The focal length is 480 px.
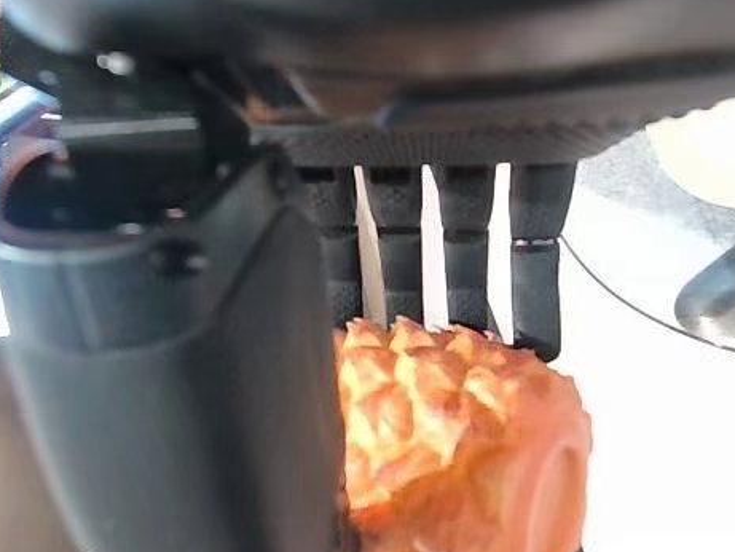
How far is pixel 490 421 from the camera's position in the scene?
4.63 inches

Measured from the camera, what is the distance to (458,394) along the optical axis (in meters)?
0.124

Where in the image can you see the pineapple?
(452, 495)

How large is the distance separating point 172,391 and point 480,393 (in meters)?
0.088

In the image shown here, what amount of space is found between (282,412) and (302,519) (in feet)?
0.059

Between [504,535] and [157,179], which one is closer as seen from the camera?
[157,179]

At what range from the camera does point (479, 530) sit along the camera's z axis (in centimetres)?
10.0

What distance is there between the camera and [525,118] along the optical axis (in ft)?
0.196

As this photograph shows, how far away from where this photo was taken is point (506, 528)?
0.102 m

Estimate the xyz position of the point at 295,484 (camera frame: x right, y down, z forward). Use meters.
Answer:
(-0.010, 0.029, 0.066)

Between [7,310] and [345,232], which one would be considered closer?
[7,310]

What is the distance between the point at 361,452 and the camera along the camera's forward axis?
4.63 inches

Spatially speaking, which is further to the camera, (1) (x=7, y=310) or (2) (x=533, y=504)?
(2) (x=533, y=504)

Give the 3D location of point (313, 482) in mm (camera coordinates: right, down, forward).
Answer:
(-8, 30, 70)

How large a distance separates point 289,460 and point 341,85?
0.048 m

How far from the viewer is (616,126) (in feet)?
0.211

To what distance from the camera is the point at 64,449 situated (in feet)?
0.195
